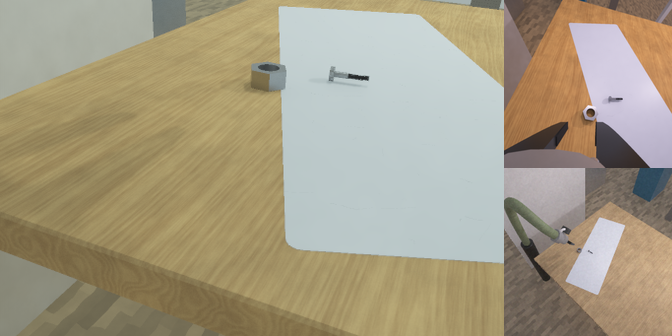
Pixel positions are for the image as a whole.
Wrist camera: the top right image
Should you shift left or right to be lined up with the nut at <594, 111>?
right

Should you shift left or right to be lined up with the bolt at <614, 98>?
right

Range to the nut at <594, 111>?
9.4in

Distance the end effector must still advance to draw even with the bolt at <614, 98>?
5.8in

